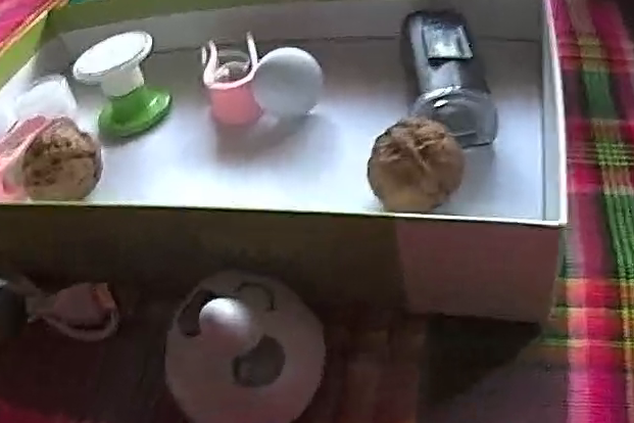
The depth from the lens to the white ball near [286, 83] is 21.4 cm.
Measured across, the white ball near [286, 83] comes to 2.6 cm.
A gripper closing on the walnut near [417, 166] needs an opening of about 2.7 cm.
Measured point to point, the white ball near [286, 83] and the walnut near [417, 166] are 7.2 cm apart.
